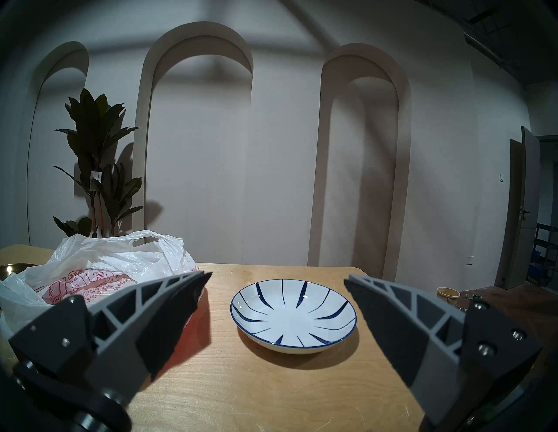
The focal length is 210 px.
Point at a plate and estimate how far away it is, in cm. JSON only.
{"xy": [287, 315], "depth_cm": 36.9}
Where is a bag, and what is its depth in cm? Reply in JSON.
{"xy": [90, 267], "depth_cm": 43.6}
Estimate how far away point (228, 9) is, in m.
1.314
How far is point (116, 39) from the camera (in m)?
1.217
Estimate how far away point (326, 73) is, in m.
1.671
